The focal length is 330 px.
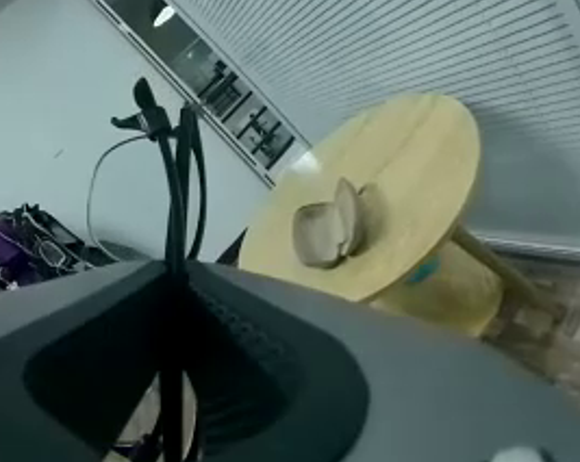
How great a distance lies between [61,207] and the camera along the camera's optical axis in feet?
6.260

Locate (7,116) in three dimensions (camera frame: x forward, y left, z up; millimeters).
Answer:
(1577, 1872, 644)

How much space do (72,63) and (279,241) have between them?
6.609 feet

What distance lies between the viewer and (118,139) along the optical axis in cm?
198.2

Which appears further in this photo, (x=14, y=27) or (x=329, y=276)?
(x=14, y=27)

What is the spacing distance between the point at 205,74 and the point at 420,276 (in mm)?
2550

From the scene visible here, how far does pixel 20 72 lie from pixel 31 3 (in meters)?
0.561

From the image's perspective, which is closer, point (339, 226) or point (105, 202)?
point (339, 226)

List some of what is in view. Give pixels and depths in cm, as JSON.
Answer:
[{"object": "case", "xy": [329, 224], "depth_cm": 64.1}]

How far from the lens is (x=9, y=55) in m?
1.463

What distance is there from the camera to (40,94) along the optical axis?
164.5 cm

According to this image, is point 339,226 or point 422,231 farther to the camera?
point 339,226

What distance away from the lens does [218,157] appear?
2.356 m

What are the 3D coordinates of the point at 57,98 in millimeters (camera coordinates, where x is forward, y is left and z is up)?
(1711, 1546, 810)

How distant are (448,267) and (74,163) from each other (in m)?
2.126

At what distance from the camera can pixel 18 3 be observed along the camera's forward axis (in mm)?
1375

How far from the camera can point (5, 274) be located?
131.8 cm

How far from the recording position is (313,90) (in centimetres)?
115.5
